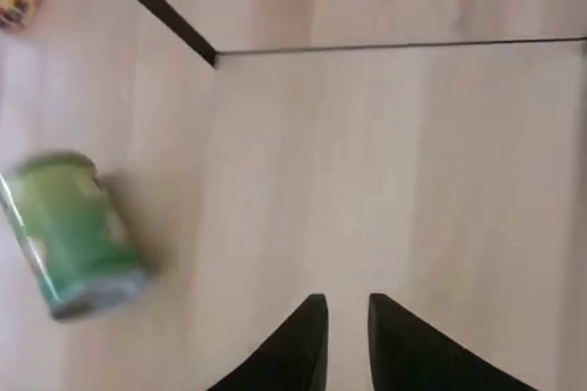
remaining gripper advance to the tomato-labelled can at (8, 19) (centimetres) = 30.0
lateral correction for the green-labelled can at (82, 256) = left
the tomato-labelled can at (8, 19) in-plane fingertip correction (centimetres; count right and down as positive) = [-26.1, -10.6]
